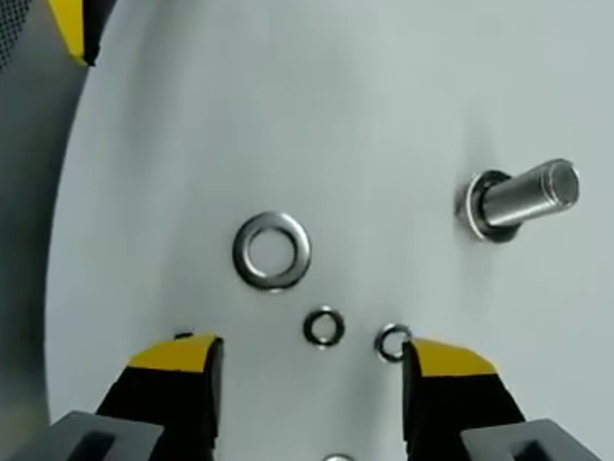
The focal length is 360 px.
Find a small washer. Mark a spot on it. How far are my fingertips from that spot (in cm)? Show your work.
Where the fingertips would meet: pixel (308, 351), depth ≈ 12.5 cm
Small washer: pixel (324, 313), depth ≈ 15.6 cm
Ahead = object depth − fingertip depth = 15.6 − 12.5 = 3.1 cm
Right of the fingertips ≈ 0.8 cm
Down from the fingertips ≈ -0.5 cm
Total distance = √(ahead² + right² + down²) = √(3.1² + 0.8² + (-0.5)²) = 3.2 cm
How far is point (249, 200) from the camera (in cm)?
16.8
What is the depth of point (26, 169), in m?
0.174
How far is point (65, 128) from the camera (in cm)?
19.2
